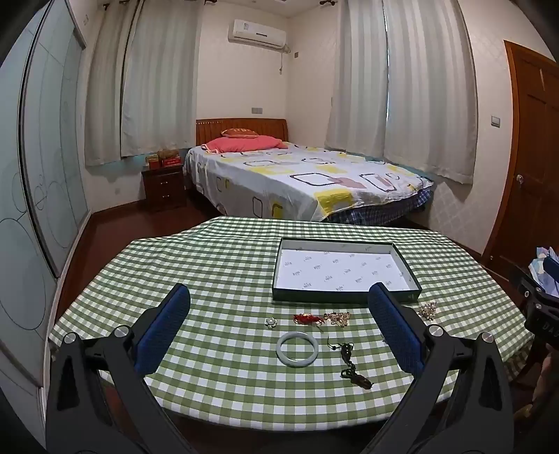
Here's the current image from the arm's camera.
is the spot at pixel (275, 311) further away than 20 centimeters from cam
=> yep
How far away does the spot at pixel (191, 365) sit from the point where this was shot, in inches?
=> About 10.5 inches.
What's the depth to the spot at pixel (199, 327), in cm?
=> The spot at pixel (199, 327) sits about 34.2 centimeters away.
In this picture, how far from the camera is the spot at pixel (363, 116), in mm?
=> 1866 millimeters.
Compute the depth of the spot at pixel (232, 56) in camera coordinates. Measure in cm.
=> 215.1 centimeters, roughly.
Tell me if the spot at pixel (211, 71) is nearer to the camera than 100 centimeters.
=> nope
